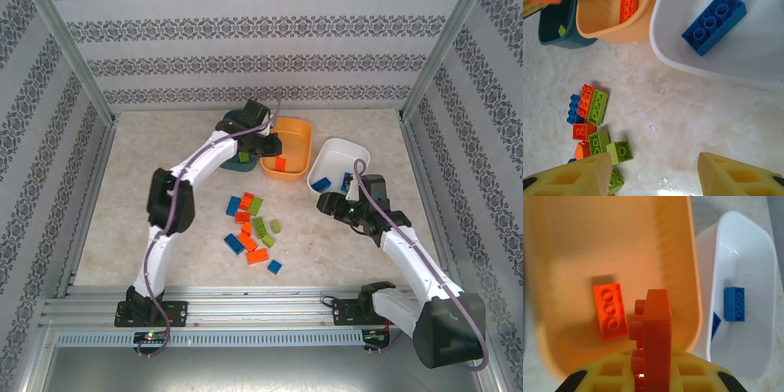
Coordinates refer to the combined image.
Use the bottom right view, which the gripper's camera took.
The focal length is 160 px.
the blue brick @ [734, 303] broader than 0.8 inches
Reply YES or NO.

YES

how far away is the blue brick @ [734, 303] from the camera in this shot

about 11.5 inches

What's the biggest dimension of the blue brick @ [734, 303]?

about 2.5 inches

